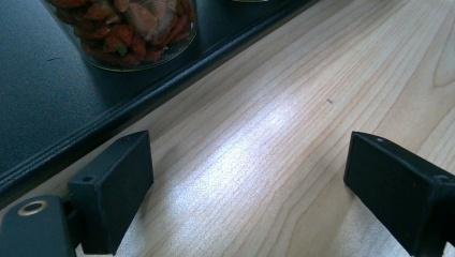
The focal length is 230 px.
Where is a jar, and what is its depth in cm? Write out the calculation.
Position in the image: (128, 34)
Endpoints: (68, 35), (194, 35)
Size in the image = 194 - 68 = 126 px
Real size ≈ 5.7 cm
Distance from the camera = focal length × real size / size in the image = 230 × 5.7 / 126 = 10.4 cm
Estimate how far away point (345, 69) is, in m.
0.13
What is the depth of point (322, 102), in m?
0.12
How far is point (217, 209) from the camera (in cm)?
9.6
